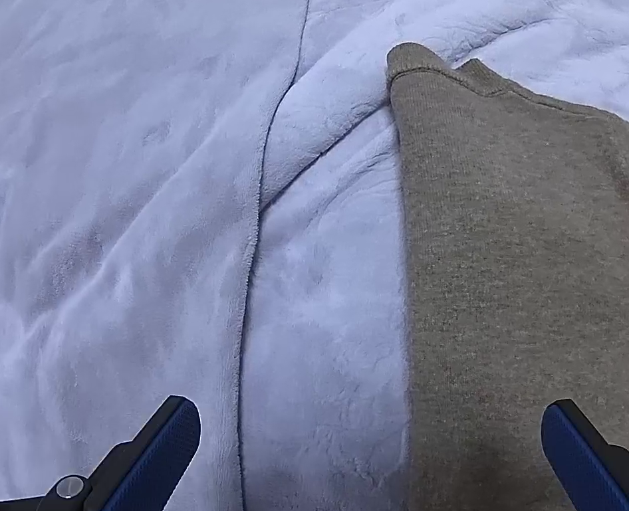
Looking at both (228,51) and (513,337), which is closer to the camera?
(513,337)

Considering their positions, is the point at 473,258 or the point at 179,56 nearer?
the point at 473,258

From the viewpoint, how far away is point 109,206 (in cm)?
26.4

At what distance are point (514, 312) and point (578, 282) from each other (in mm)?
44

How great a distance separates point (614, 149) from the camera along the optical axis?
0.716 feet

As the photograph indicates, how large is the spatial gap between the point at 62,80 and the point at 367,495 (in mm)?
391

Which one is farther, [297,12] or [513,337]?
[297,12]

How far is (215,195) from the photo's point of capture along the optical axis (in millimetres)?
244

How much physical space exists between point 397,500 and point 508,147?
220 millimetres

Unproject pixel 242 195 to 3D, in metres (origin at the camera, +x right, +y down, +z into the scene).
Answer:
(-0.044, -0.036, 0.243)

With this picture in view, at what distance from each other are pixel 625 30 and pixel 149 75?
0.42 m

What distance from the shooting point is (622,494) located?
0.05 metres

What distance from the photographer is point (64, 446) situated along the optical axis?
0.686 feet

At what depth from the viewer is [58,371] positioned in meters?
0.23

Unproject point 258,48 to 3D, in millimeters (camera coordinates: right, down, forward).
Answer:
(-48, -163, 293)

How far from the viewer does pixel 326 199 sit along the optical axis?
0.843ft

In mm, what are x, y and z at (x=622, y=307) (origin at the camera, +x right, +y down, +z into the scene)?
(174, 28, 185)

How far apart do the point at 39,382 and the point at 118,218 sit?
0.409ft

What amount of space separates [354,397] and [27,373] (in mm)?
222

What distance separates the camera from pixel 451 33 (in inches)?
10.82

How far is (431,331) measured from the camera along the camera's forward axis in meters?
0.21
